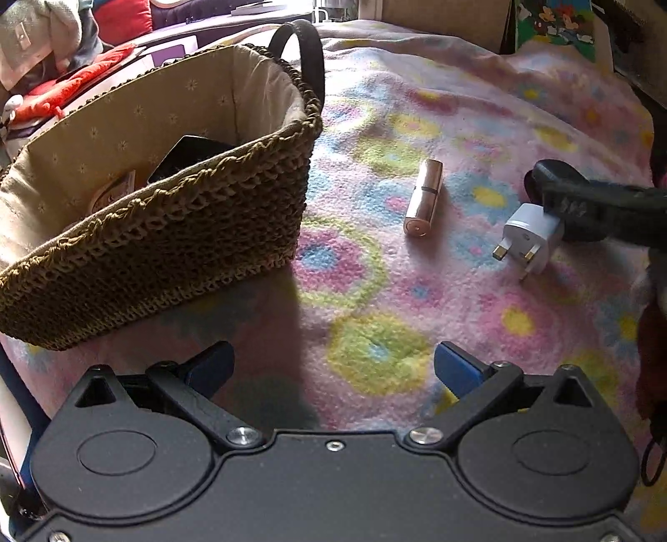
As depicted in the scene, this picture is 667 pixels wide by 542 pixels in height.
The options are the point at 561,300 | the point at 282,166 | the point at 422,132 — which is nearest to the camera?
the point at 282,166

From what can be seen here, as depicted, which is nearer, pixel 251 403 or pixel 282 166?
pixel 282 166

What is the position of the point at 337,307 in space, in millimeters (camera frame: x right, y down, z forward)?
(0, 20, 176)

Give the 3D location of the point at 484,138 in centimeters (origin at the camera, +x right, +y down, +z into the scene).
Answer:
(15.3, -13.8, 27.6)

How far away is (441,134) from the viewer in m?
0.281

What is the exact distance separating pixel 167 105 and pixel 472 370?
0.276 m

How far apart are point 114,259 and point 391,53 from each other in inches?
20.78

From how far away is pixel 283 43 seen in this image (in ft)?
0.539

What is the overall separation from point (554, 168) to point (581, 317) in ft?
0.398

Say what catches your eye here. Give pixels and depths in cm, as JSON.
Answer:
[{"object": "flowered pink blanket", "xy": [417, 313], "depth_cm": 17.3}, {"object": "woven olive basket", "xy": [175, 246], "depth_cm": 12.3}, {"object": "white UK plug adapter", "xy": [527, 240], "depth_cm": 16.9}, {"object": "rose-gold lipstick tube", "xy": [423, 198], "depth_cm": 20.3}]

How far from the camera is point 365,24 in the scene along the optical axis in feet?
1.959

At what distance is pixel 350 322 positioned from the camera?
171mm

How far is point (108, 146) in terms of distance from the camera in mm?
197

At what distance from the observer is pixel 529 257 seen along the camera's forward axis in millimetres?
165

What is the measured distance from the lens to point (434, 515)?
3.9 centimetres

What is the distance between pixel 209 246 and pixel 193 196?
0.039 meters

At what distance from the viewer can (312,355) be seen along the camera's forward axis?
161 millimetres

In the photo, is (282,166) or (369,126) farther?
(369,126)
